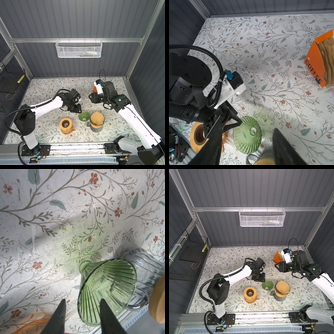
Query: Is the orange box seen at x=316, y=63 right of the gripper or left of it? Tell me briefly.
Result: Easy: right.
Query: How do I reposition the tool tip sideways and up or down so it's aimed at the brown coffee filters seen at x=331, y=59? Answer in a sentence.
Result: Move 23.6 cm right and 1.9 cm up.
Query: 8.8 cm forward along the gripper axis — would that still leave it short of the brown coffee filters seen at x=331, y=59?
Result: Yes.
Query: What's the image-vertical offset of the orange box seen at x=316, y=63 from the gripper's line in the wrist camera? Answer in a sentence.
Result: The orange box seen at x=316, y=63 is 0.3 cm up.
Query: Estimate the camera's range to the orange box seen at x=316, y=63. Answer in a sentence.
Result: The orange box seen at x=316, y=63 sits about 28.7 cm away.
